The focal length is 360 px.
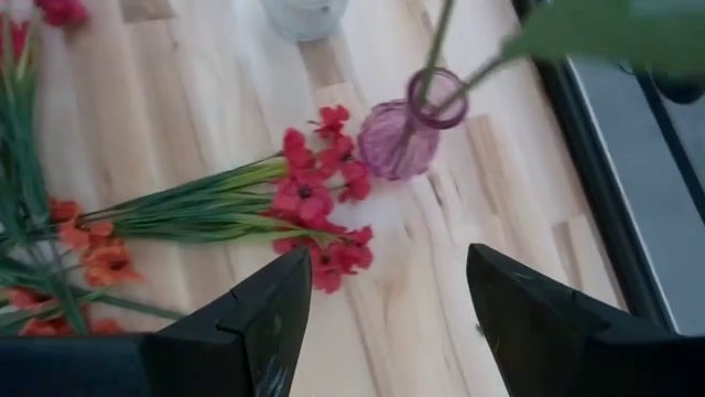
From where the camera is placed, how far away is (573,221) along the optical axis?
0.33 m

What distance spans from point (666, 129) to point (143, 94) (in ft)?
6.37

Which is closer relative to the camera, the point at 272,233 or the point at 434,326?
the point at 272,233

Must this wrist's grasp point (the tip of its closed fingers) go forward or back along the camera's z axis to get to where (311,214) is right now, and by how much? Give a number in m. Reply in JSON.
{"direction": "forward", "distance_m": 0.130}

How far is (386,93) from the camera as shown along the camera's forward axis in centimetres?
32.3

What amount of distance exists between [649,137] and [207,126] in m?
1.82

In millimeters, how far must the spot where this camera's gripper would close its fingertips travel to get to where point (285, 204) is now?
148

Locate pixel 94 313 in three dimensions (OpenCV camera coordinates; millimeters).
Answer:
(-184, 76, 242)

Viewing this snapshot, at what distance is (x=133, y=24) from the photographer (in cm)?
29.2

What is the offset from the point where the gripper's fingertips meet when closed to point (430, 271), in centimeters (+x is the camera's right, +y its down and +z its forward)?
(4.8, 4.0, 19.0)

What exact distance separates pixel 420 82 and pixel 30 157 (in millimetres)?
268

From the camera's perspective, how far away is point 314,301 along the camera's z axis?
27.7 centimetres

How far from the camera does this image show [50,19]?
276 millimetres

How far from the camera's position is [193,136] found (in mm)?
283

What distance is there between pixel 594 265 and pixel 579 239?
0.03 m

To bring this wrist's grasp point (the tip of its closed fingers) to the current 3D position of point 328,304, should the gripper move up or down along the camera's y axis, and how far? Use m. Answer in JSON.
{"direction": "down", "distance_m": 0.062}

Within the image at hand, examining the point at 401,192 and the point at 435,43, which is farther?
the point at 401,192

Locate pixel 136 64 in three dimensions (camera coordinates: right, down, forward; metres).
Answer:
(-0.183, -0.112, 0.286)

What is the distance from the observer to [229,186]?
0.853ft

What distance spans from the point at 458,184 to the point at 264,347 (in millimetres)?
278

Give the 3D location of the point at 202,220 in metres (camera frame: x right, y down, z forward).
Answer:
(-0.113, 0.013, 0.253)

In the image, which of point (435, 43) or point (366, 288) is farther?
point (366, 288)

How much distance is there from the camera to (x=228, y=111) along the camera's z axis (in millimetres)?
293

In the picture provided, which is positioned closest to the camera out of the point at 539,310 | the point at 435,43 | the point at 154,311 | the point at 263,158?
the point at 539,310

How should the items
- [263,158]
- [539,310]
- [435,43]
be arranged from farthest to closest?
[263,158] → [435,43] → [539,310]

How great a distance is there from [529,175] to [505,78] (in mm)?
100

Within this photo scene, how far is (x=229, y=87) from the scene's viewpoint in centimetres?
29.7
